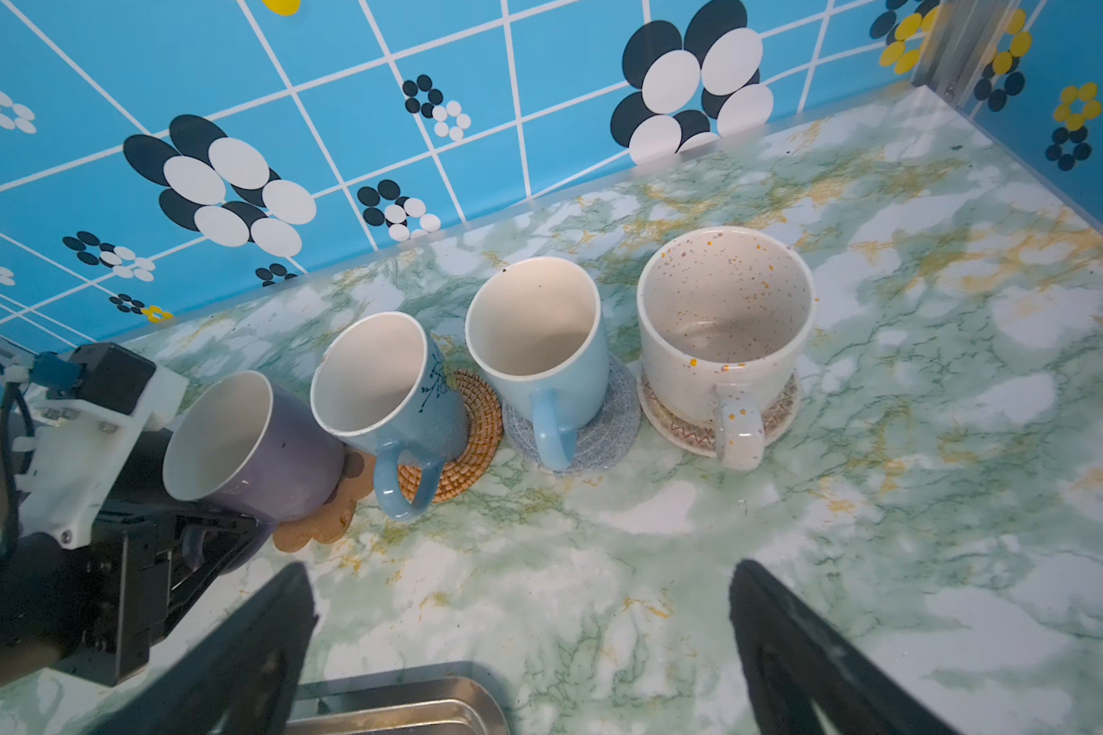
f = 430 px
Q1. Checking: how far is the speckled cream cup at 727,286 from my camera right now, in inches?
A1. 11.3

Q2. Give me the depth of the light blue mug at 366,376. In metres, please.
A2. 0.307

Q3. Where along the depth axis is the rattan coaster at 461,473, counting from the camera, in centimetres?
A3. 33.1

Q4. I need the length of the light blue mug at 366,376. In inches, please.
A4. 4.5

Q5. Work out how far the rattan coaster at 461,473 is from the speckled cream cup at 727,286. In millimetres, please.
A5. 227

